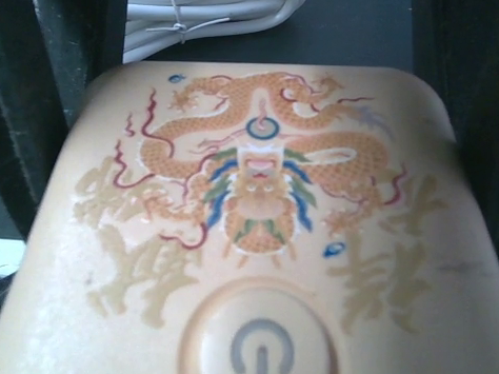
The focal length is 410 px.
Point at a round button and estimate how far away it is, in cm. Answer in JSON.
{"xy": [261, 337], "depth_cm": 4.0}
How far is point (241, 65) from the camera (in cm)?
6.6
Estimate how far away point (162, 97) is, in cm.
6.1
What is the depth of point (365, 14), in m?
0.258
